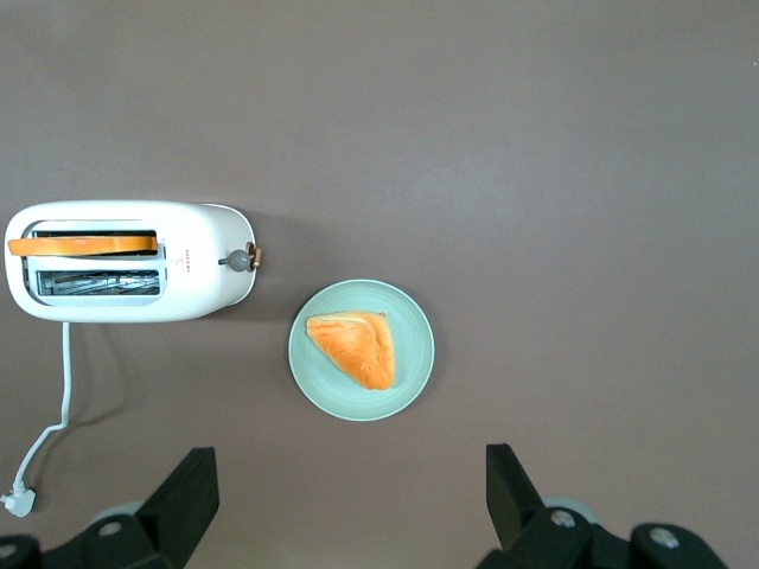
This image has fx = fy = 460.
Ranking the objects by how close they appear to the image's bottom edge, closest first, does the golden triangular pastry rank above the small grey toaster button near (242, 259)?
yes
Which way, left or right, would the cream-white two-slot toaster travel in the picture if someone kicked it straight away from the golden triangular pastry?
left
Seen from the reverse side of a transparent slide of this photo, which side of the cream-white two-slot toaster is the golden triangular pastry on: left or right?
left
Moving the small grey toaster button near (242, 259) which way, right or left, would make it more off-centre in the picture?
left
